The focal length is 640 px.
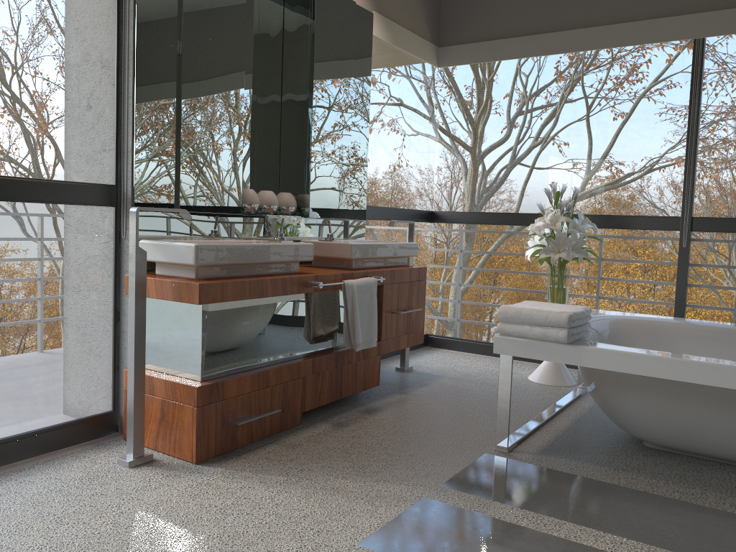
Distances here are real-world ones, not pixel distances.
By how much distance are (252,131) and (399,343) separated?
148cm

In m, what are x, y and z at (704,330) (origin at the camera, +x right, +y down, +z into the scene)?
(1.76, 0.32, 3.33)

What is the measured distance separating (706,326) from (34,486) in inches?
125

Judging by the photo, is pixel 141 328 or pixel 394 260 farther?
pixel 394 260

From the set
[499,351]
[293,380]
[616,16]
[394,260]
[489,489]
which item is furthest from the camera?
[616,16]

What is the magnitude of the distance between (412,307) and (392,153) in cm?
311

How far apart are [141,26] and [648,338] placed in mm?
2924

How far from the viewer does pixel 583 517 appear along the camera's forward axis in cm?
214

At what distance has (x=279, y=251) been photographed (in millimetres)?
2885

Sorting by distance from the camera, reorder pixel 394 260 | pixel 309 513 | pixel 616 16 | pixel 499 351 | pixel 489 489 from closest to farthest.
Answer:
pixel 309 513
pixel 489 489
pixel 499 351
pixel 394 260
pixel 616 16

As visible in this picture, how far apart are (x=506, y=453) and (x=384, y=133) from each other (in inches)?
173

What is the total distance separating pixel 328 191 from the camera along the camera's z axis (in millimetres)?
3802

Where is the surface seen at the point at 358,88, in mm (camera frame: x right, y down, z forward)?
(-61, -1145, 4020)

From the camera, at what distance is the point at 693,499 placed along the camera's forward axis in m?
2.32

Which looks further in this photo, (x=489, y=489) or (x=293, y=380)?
(x=293, y=380)

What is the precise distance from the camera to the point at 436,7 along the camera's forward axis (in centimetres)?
483

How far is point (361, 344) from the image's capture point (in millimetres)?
3245

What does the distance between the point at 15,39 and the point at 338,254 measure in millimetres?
2657

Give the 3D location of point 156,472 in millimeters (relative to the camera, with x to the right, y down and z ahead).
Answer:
(-792, 759, 2385)

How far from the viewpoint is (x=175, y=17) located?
2808 mm

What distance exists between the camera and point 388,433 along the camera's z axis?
9.65 feet

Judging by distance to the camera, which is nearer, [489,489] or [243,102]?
[489,489]

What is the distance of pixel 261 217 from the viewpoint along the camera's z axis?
3365 mm
